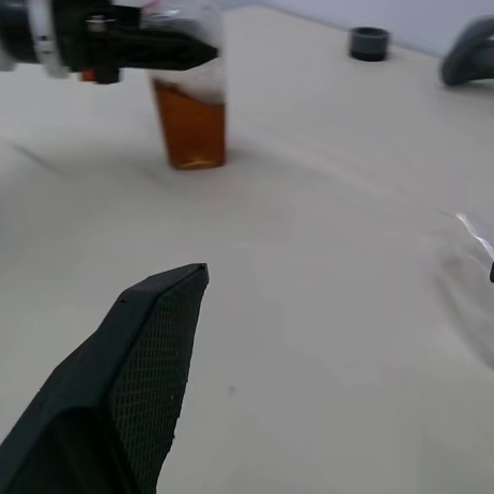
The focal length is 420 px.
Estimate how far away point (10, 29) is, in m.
0.27
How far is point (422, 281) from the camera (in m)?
0.29
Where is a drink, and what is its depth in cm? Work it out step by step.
Position in the image: (193, 124)
Edge pixels: (163, 125), (225, 125)
Apparent size = 225 − 163 = 62 px
Physical size ≈ 5.1 cm
Depth = focal length × physical size / apparent size = 420 × 5.1 / 62 = 34.5 cm
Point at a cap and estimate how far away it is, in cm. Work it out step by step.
Position in the image: (369, 42)
Edge pixels: (350, 43), (389, 45)
Apparent size = √((389 − 350)² + (45 − 43)²) = 39 px
Physical size ≈ 6.0 cm
Depth = focal length × physical size / apparent size = 420 × 6.0 / 39 = 64.6 cm
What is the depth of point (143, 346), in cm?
6.6
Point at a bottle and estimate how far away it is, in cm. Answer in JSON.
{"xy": [190, 97], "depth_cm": 33.5}
